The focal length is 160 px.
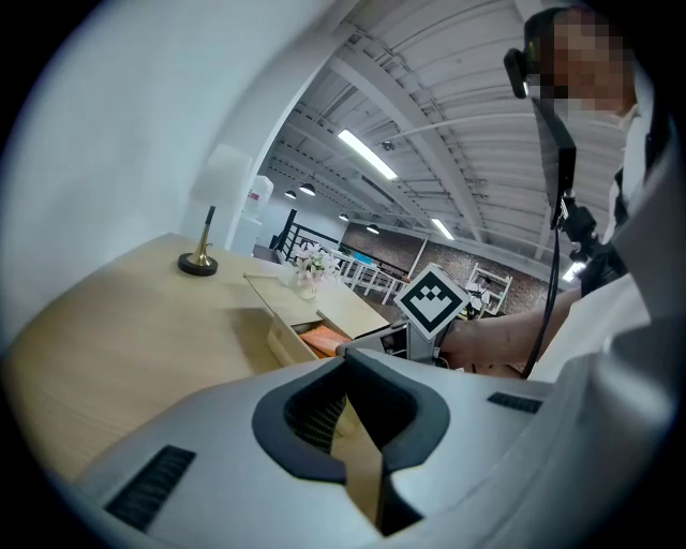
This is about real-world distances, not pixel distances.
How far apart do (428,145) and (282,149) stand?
3678mm

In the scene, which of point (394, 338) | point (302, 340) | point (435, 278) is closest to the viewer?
point (435, 278)

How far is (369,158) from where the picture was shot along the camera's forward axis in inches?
81.19

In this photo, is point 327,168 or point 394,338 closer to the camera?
point 394,338

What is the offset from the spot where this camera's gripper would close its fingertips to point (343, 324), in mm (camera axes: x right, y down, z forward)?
(-12, 119, 421)

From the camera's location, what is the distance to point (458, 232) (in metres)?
3.916

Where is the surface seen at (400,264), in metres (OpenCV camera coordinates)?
(1.564, -0.260, 4.406)

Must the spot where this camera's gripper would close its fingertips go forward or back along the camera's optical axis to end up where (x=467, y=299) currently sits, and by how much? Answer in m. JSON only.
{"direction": "forward", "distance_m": 0.038}

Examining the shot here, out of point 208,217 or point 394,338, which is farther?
point 208,217

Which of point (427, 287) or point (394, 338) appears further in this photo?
point (394, 338)

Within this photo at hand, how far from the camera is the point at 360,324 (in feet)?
1.916

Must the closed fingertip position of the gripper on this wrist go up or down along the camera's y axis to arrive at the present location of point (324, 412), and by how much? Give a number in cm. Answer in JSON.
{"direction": "down", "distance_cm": 2.7}

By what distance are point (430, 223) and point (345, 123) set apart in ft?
11.093

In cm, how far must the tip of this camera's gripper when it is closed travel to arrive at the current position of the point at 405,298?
9.9

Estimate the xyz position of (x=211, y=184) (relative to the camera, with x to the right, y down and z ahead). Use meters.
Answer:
(-0.353, -0.236, 0.325)

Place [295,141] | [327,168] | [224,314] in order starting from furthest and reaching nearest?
[327,168]
[295,141]
[224,314]

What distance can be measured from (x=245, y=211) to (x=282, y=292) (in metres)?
1.493

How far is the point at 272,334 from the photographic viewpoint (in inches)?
11.29

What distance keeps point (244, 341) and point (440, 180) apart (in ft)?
11.784

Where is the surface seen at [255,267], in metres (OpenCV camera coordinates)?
(-0.388, -0.026, 0.652)

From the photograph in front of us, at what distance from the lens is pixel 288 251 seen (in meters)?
3.338

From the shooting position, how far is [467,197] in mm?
2470

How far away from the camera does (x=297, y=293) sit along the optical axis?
0.566 meters

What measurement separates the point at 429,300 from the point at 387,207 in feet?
16.277

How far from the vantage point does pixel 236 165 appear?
35.1 cm

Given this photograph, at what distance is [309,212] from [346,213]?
119.6 centimetres

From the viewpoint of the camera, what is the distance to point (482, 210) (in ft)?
8.920
